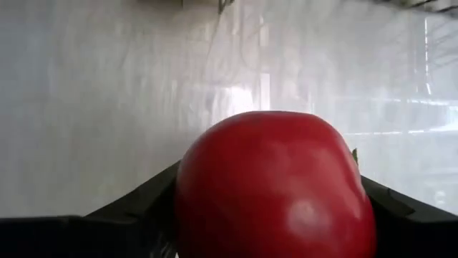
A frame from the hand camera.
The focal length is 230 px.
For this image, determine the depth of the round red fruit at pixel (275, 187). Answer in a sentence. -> The distance between the lens and the round red fruit at pixel (275, 187) is 59 mm.
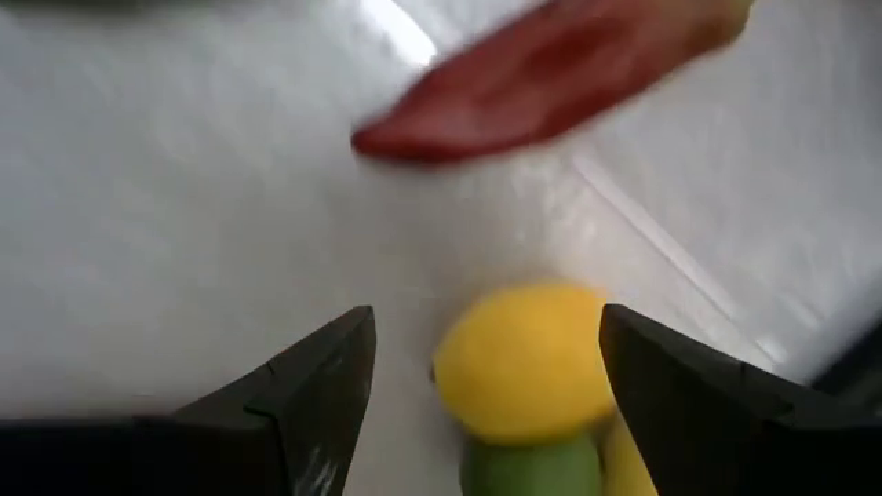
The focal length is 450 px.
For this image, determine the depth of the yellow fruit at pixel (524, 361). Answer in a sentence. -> The distance between the lens and the yellow fruit at pixel (524, 361) is 154 mm.
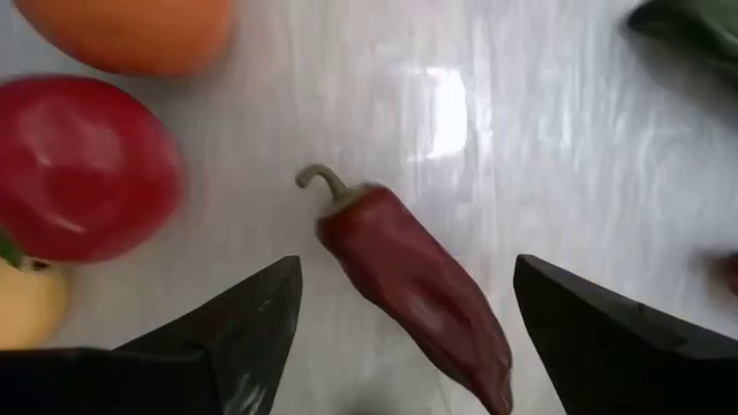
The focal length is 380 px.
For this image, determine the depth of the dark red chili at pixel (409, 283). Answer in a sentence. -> The distance between the lens and the dark red chili at pixel (409, 283) is 156 mm.
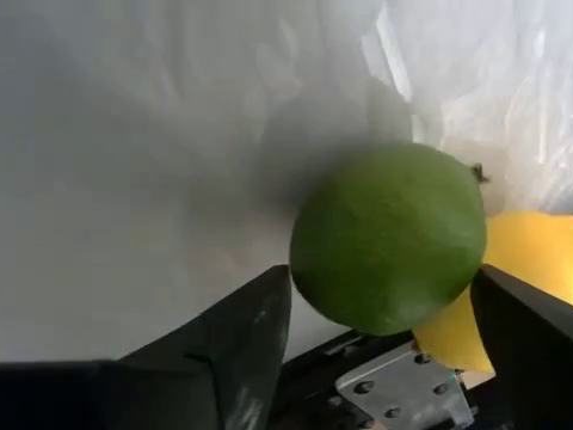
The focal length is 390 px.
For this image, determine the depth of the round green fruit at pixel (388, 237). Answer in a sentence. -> The distance between the lens and the round green fruit at pixel (388, 237) is 92 mm.
